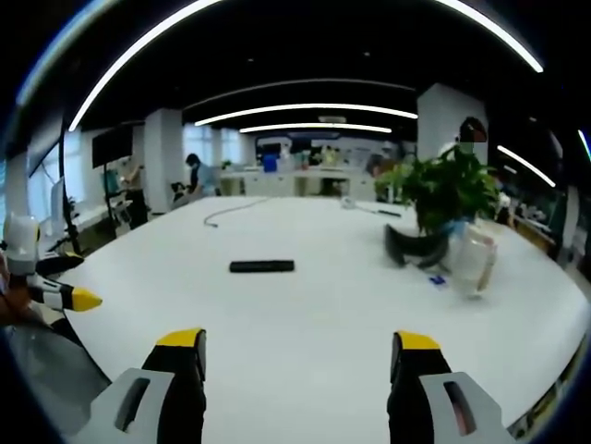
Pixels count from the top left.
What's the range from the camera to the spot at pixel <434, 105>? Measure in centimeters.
179 centimeters
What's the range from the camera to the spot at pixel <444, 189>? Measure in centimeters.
37 centimeters
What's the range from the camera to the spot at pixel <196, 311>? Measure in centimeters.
30 centimeters
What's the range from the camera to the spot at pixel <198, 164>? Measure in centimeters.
223 centimeters
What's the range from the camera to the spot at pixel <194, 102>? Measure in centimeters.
290 centimeters
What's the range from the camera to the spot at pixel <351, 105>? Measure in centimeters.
314 centimeters
